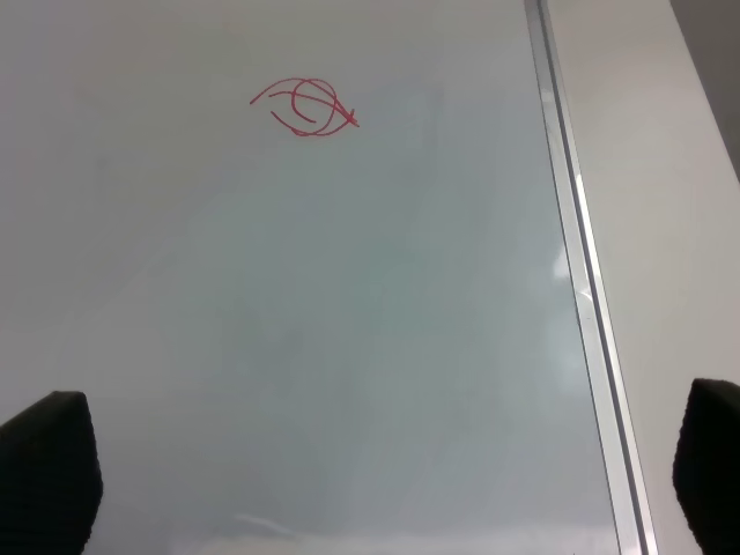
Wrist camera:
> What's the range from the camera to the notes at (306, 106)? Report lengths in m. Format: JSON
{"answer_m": 0.500}
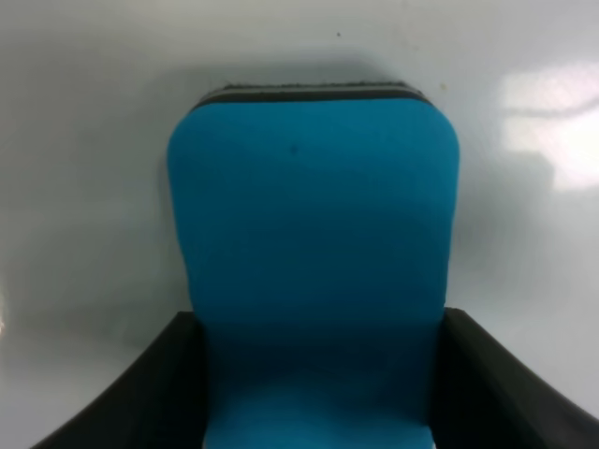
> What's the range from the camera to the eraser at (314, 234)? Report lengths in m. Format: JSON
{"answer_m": 0.117}
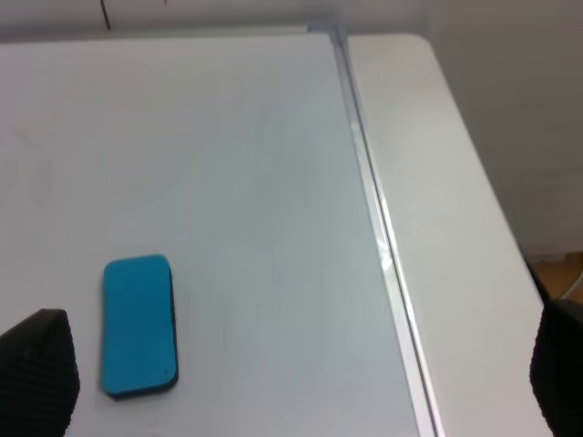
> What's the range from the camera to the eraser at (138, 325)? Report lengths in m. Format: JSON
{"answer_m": 0.440}
